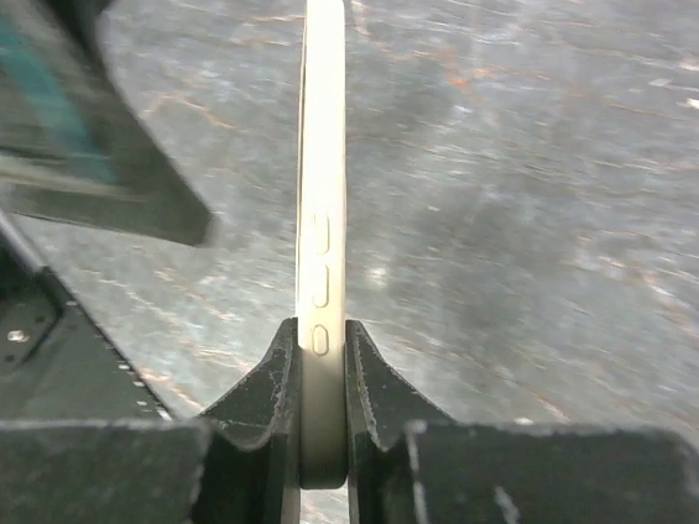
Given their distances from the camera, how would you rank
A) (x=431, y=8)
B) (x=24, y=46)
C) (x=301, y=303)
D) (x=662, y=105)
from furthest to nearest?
(x=431, y=8)
(x=662, y=105)
(x=301, y=303)
(x=24, y=46)

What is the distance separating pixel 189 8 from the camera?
0.408 metres

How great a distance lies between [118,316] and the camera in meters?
0.361

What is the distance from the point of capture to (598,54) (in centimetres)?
29.8

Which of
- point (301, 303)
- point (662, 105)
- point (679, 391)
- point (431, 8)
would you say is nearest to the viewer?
point (301, 303)

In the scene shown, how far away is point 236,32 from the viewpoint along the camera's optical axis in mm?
386

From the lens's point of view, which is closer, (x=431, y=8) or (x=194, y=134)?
(x=431, y=8)

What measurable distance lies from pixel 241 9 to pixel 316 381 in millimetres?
369

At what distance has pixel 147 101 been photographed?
1.306 feet

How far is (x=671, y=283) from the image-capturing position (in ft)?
0.855

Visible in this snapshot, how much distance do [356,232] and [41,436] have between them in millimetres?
288

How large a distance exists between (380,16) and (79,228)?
0.291 meters

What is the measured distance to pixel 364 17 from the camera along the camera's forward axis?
35.3cm

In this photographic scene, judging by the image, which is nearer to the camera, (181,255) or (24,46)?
(24,46)

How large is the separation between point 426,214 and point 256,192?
0.406ft

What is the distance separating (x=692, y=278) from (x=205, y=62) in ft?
1.204

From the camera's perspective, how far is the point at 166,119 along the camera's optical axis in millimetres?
388

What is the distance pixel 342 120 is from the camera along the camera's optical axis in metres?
0.138

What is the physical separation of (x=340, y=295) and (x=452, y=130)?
224 millimetres

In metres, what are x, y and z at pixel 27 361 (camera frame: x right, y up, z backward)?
(-0.257, -0.079, -0.373)

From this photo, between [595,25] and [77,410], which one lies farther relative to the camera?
[77,410]

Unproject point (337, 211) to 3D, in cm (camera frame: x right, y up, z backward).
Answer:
(-0.3, 1.3, -13.0)

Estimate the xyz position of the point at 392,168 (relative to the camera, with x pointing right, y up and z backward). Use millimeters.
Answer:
(28, 62, -321)
